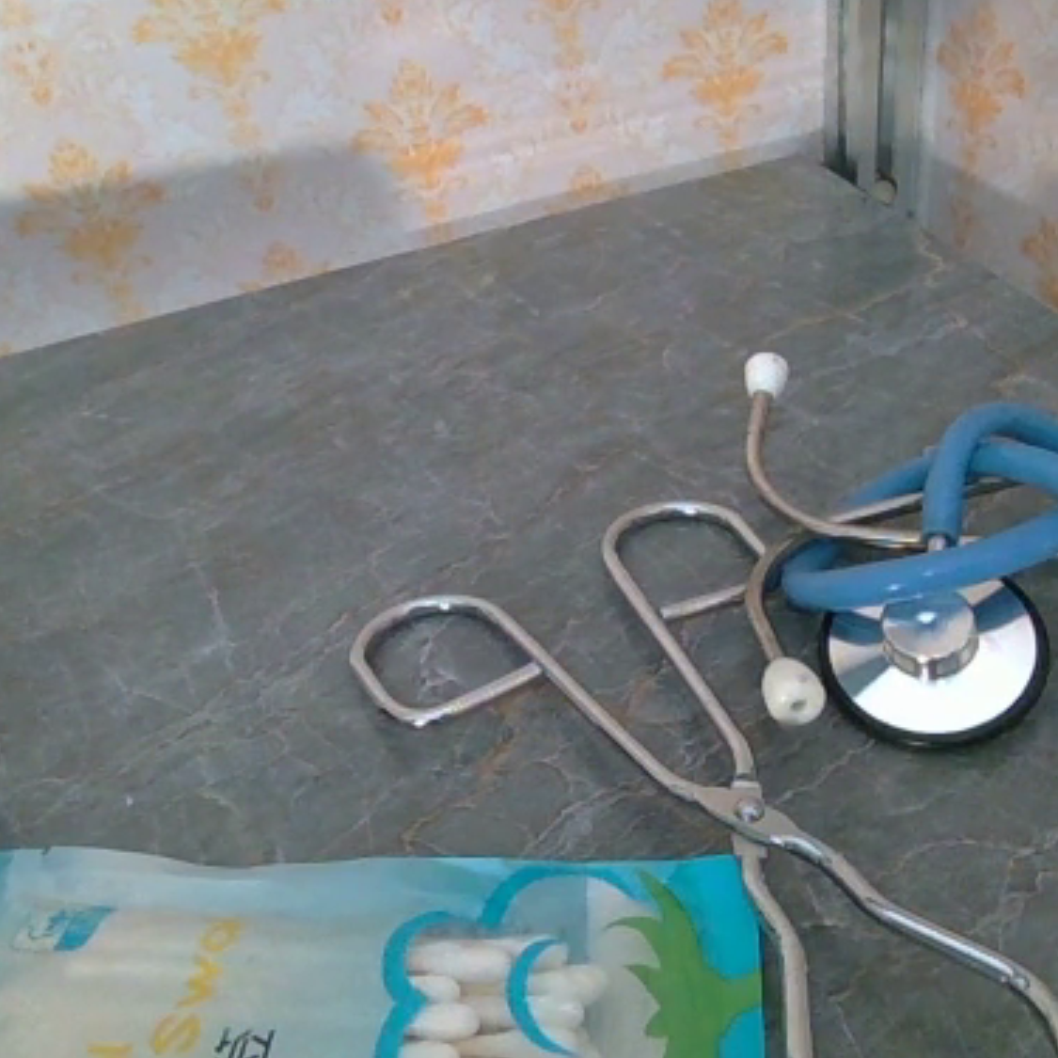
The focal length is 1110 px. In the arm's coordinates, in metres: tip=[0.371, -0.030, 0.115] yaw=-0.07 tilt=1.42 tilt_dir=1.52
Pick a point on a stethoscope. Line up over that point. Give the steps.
Stethoscope: at (932, 661)
Going straight down, the gripper lands: below the picture
Offset right in the picture ≈ 0.069 m
Offset up in the picture ≈ 0.104 m
Picture right, in the arm's axes = (cos(yaw), sin(yaw)) = (cos(-0.07), sin(-0.07)) = (0.998, -0.070)
Picture up, in the arm's axes = (-sin(yaw), cos(yaw)) = (0.070, 0.998)
Move = offset right × picture right + offset up × picture up = 0.069 × (0.998, -0.070) + 0.104 × (0.070, 0.998) = (0.076, 0.099) m
Target = tip + move = (0.371, -0.030) + (0.076, 0.099) = (0.447, 0.069) m
Length of the move = √(0.076² + 0.099²) = 0.125 m
Lined up before moving (within 0.02 m)? 0.125 ≥ 0.02, so no
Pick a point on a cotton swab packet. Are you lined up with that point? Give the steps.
Cotton swab packet: at (181, 1031)
Going straight down, the gripper lands: below the picture
Offset right in the picture ≈ -0.072 m
Offset up in the picture ≈ 0.041 m
Picture right, in the arm's axes = (cos(yaw), sin(yaw)) = (cos(-0.07), sin(-0.07)) = (0.998, -0.070)
Picture up, in the arm's axes = (-sin(yaw), cos(yaw)) = (0.070, 0.998)
Move = offset right × picture right + offset up × picture up = -0.072 × (0.998, -0.070) + 0.041 × (0.070, 0.998) = (-0.069, 0.046) m
Target = tip + move = (0.371, -0.030) + (-0.069, 0.046) = (0.302, 0.016) m
Length of the move = √((-0.069)² + 0.046²) = 0.083 m
Lined up (within 0.02 m)? 0.083 ≥ 0.02, so no
